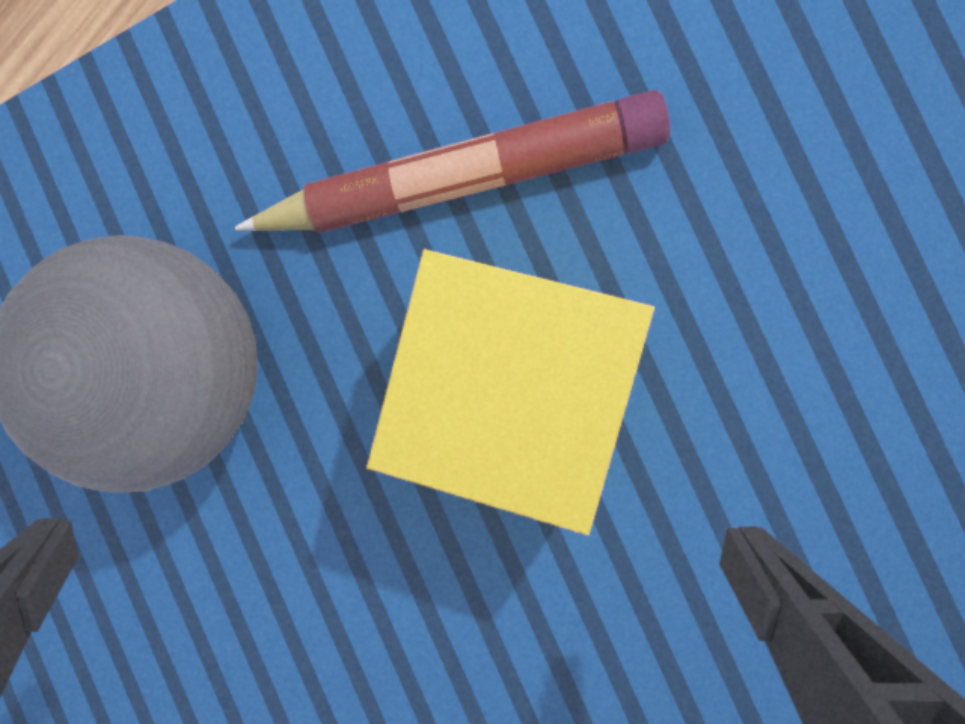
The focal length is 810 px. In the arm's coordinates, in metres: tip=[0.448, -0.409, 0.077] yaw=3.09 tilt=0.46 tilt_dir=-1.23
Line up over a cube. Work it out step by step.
Cube: at (508, 389)
Going straight down, the gripper lands at: (450, 469)
Offset right in the image ≈ 0.016 m
Offset up in the image ≈ 0.023 m
Image right, in the arm's axes = (cos(yaw), sin(yaw)) = (cos(3.09), sin(3.09)) = (-0.999, 0.052)
Image up, in the arm's axes = (-sin(yaw), cos(yaw)) = (-0.052, -0.999)
Move = offset right * image right + offset up * image up = 0.016 * (-0.999, 0.052) + 0.023 * (-0.052, -0.999) = (-0.017, -0.022) m
Goal = tip + move = (0.448, -0.409) + (-0.017, -0.022) = (0.431, -0.431) m
Length of the move = sqrt((-0.017)^2 + (-0.022)^2) = 0.028 m
Lined up to begin with (within 0.02 m)? 0.028 >= 0.02, so no
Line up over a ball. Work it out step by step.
Ball: at (121, 364)
Going straight down, the gripper lands at: (450, 469)
Offset right in the image ≈ -0.056 m
Offset up in the image ≈ 0.027 m
Image right, in the arm's axes = (cos(yaw), sin(yaw)) = (cos(3.09), sin(3.09)) = (-0.999, 0.052)
Image up, in the arm's axes = (-sin(yaw), cos(yaw)) = (-0.052, -0.999)
Move = offset right * image right + offset up * image up = -0.056 * (-0.999, 0.052) + 0.027 * (-0.052, -0.999) = (0.055, -0.030) m
Goal = tip + move = (0.448, -0.409) + (0.055, -0.030) = (0.503, -0.439) m
Length of the move = sqrt(0.055^2 + (-0.030)^2) = 0.063 m
Lined up to begin with (within 0.02 m)? 0.063 >= 0.02, so no
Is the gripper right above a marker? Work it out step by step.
Marker: at (472, 166)
Going straight down, the gripper lands at: (450, 469)
Offset right in the image ≈ 0.005 m
Offset up in the image ≈ 0.070 m
Image right, in the arm's axes = (cos(yaw), sin(yaw)) = (cos(3.09), sin(3.09)) = (-0.999, 0.052)
Image up, in the arm's axes = (-sin(yaw), cos(yaw)) = (-0.052, -0.999)
Move = offset right * image right + offset up * image up = 0.005 * (-0.999, 0.052) + 0.070 * (-0.052, -0.999) = (-0.009, -0.070) m
Goal = tip + move = (0.448, -0.409) + (-0.009, -0.070) = (0.439, -0.479) m
Length of the move = sqrt((-0.009)^2 + (-0.070)^2) = 0.071 m
Lined up (within 0.02 m)? 0.071 >= 0.02, so no
